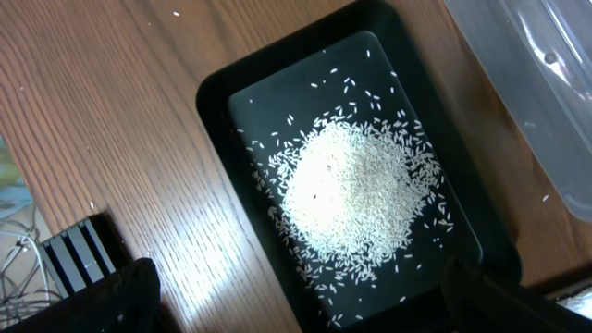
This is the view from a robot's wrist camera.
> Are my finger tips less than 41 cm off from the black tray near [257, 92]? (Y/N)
Y
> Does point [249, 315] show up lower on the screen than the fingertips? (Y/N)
Y
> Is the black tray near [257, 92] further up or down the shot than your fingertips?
up
